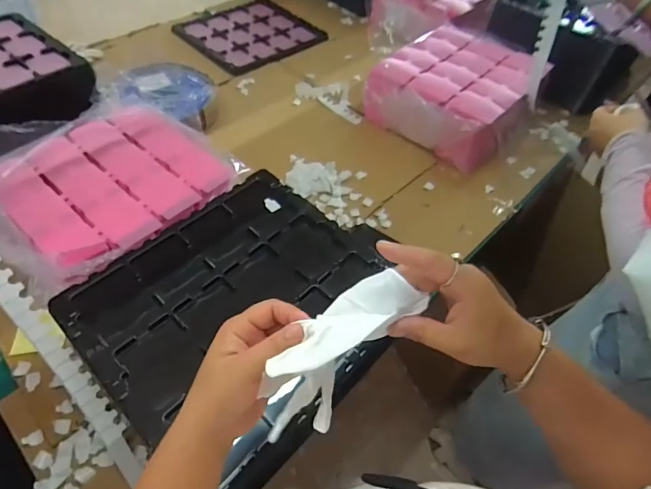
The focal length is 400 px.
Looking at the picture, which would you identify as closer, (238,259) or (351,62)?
(238,259)

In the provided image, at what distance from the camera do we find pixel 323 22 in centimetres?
153.0

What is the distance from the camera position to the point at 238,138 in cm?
104.0

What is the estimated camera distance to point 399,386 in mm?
1323

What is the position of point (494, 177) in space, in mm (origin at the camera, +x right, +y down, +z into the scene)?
(402, -160, 954)

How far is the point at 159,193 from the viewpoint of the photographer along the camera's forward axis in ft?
2.33

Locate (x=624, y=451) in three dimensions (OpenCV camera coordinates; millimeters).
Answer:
(218, 151, 293)

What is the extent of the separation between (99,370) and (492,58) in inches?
44.71

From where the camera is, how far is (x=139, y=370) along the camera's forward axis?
49.8cm

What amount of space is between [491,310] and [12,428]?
0.64 metres

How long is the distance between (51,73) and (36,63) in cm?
5.8

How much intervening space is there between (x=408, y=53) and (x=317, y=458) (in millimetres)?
1186

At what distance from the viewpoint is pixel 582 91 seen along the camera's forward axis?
47.23 inches

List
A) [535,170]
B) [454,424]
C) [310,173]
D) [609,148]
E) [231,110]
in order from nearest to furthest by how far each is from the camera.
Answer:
[609,148] < [310,173] < [535,170] < [231,110] < [454,424]

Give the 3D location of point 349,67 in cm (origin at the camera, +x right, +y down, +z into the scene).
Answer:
(7.5, -56.3, 127.8)

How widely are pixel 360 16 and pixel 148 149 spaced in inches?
46.02

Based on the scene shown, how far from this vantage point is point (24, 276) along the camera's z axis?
23.84 inches

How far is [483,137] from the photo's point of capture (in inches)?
35.29

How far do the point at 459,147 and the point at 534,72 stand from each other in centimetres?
24.9

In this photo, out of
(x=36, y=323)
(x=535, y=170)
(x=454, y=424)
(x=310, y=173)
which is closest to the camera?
(x=36, y=323)

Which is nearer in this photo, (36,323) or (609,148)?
(36,323)

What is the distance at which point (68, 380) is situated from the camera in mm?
508

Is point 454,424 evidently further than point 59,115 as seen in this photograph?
Yes
